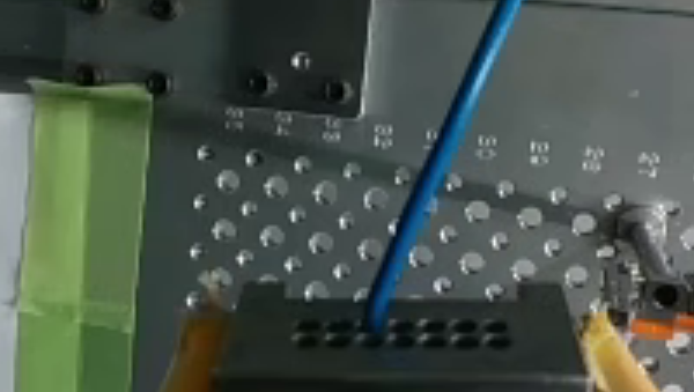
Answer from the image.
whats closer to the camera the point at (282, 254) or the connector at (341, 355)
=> The connector at (341, 355).
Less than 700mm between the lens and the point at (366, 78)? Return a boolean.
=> True
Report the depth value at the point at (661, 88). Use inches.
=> 14.9in.
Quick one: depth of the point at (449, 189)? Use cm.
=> 39.8cm.
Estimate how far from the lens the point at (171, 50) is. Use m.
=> 0.415m.
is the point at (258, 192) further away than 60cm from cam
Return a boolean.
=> False
